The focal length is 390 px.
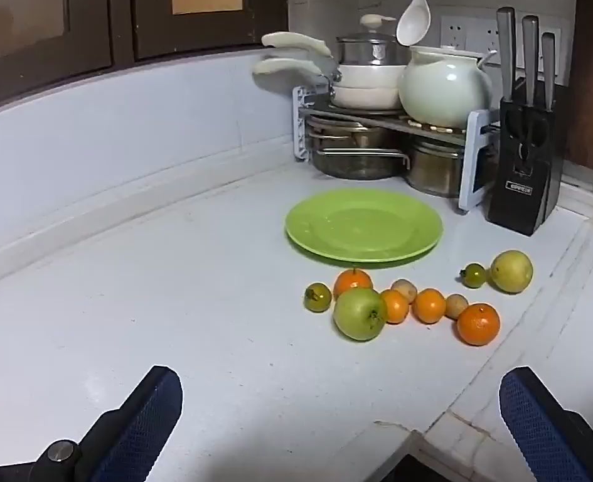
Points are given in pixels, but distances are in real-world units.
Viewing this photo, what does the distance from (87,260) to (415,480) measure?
521 mm

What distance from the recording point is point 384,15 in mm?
687

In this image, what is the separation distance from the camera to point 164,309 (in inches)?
16.57

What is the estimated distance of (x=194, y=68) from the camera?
63.6 centimetres

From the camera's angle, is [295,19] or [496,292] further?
[295,19]

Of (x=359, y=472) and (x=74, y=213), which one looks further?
(x=74, y=213)

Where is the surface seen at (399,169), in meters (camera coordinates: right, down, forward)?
(0.204, -0.145, 0.747)

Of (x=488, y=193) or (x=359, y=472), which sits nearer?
(x=359, y=472)

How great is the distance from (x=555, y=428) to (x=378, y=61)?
70.8 centimetres

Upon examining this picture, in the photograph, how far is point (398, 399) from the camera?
0.294 metres

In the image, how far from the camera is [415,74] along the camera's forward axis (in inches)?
21.72

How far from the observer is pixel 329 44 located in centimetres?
75.7

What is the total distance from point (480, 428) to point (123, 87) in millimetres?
674

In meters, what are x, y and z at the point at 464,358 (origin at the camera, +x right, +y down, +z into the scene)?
(0.156, 0.110, 0.326)

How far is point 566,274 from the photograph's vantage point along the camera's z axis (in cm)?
42.5

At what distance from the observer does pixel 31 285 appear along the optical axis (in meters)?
0.478

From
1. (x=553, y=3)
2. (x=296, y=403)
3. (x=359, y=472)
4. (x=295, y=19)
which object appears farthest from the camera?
(x=295, y=19)

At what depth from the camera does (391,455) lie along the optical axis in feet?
0.815

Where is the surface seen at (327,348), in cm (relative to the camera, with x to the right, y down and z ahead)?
(2.8, 10.2, 35.5)

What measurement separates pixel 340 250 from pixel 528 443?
41.6cm

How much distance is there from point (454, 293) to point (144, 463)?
0.400m

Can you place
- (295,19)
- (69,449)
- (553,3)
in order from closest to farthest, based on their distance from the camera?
(69,449)
(553,3)
(295,19)

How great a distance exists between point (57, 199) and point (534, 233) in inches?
30.73
